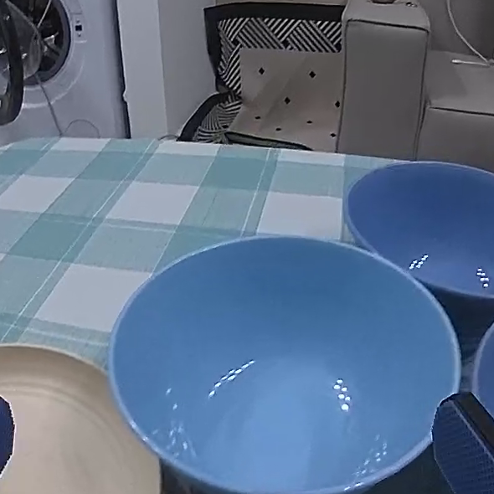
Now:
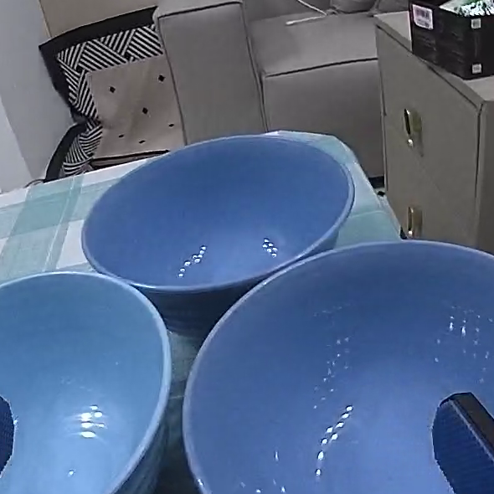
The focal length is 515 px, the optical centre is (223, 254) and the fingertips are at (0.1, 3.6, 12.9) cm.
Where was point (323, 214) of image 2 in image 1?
out of view
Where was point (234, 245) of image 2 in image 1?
[452, 264]
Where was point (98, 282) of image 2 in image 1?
[378, 258]
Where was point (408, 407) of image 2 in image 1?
out of view
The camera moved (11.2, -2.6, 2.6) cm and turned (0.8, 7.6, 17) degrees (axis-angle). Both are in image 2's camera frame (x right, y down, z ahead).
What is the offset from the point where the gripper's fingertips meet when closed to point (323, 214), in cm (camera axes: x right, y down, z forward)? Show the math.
Same point in image 1: out of view, so can't triangulate
Depth by eye ≈ 32.1 cm
Right of the camera ≈ 6.4 cm
Down from the camera ≈ -2.5 cm
Offset = (right, down, depth) - fingertips = (6.4, -2.5, 32.1) - (0.1, 3.6, 12.9) = (6.3, -6.1, 19.2) cm
Is that point where the fingertips would close? no
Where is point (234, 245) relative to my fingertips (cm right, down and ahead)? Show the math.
Same point in image 1: (452, 264)
Lens distortion: too large to triangulate
Depth by eye ≈ 37.2 cm
Right of the camera = (x - centre x) · depth / focal length = (234 - 223) · 37.2 / 515 = 0.8 cm
Down from the camera = (y - centre y) · depth / focal length = (245 - 254) · 37.2 / 515 = -0.7 cm
Offset = (right, down, depth) - fingertips = (0.8, -0.7, 37.2) - (0.1, 3.6, 12.9) = (0.7, -4.3, 24.3) cm
Is that point where the fingertips would close? no
